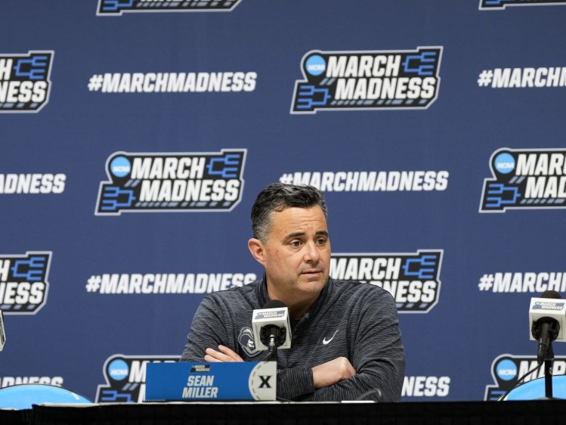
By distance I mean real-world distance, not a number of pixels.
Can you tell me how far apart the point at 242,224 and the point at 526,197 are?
1.50 m

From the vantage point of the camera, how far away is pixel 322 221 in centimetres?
670

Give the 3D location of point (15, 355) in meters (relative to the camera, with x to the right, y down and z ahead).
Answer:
(-1.41, 0.76, 9.79)

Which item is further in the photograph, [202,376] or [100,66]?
[100,66]

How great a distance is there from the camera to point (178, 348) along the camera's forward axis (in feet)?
31.8

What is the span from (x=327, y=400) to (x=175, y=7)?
473cm

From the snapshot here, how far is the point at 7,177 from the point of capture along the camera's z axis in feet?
32.9

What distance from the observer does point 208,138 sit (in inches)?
392

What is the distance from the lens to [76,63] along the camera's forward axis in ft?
33.4

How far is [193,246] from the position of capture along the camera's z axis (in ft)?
32.2

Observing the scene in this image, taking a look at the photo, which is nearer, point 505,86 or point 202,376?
point 202,376

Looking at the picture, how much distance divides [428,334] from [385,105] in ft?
4.13

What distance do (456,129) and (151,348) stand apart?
6.48ft

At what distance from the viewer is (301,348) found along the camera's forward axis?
21.5 feet

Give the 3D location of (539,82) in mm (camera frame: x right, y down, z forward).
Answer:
(1353, -683, 9746)

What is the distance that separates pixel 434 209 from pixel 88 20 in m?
2.23

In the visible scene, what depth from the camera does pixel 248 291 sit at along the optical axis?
22.8 feet

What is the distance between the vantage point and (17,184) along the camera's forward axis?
10.0 metres

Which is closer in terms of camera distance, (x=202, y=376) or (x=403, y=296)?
(x=202, y=376)

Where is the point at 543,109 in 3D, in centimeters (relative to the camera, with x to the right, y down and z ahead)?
(137, -54, 970)

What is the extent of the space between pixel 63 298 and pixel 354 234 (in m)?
1.59
